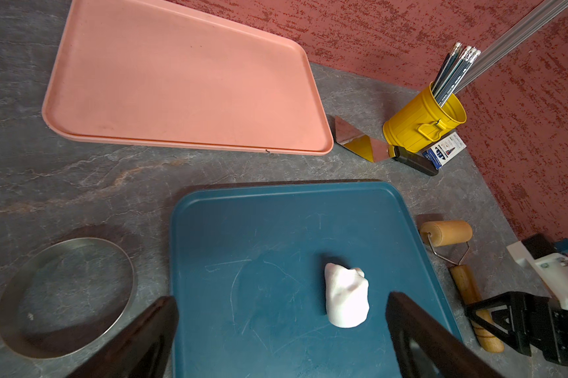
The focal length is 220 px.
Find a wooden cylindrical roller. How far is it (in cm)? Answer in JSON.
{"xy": [449, 232], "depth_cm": 37.6}
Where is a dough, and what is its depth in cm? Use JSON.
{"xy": [346, 283], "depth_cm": 24.8}
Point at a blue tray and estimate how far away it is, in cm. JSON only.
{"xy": [256, 239], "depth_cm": 27.2}
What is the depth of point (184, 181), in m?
0.272
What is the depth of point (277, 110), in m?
0.385
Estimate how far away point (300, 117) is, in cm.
40.0
